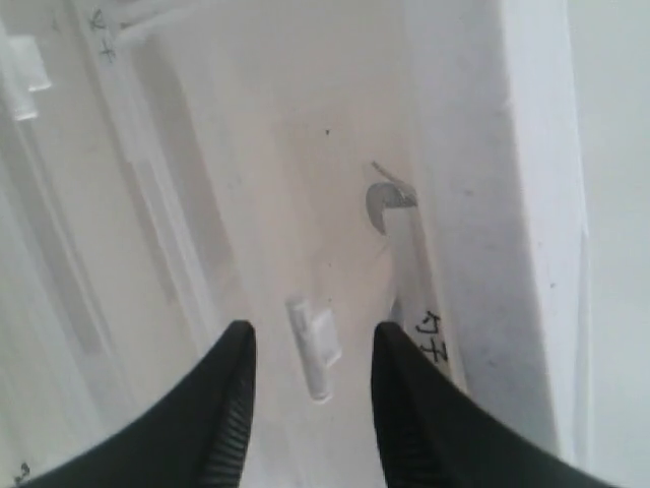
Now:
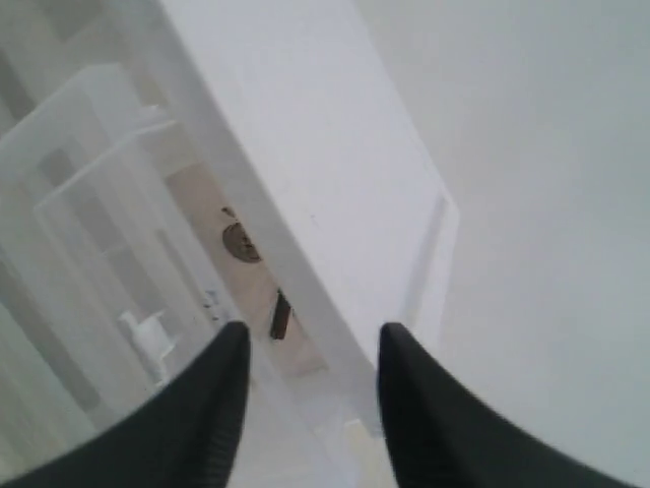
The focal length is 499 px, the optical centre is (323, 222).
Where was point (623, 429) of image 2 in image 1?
out of view
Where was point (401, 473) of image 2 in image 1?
on the gripper
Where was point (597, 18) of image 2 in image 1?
out of view
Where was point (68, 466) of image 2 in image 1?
on the gripper
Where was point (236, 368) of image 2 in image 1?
on the gripper
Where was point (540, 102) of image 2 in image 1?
out of view
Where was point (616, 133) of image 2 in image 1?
out of view
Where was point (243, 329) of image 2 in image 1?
on the gripper
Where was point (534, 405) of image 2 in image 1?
hidden
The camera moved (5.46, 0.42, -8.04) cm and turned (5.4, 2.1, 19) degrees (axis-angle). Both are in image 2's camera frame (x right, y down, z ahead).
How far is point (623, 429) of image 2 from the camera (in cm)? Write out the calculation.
Match in image 1: out of view, so can't triangulate
Estimated depth ≈ 58.2 cm
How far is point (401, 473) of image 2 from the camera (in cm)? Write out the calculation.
Match in image 1: it moves with the camera, so can't triangulate
Estimated depth ≈ 9.9 cm
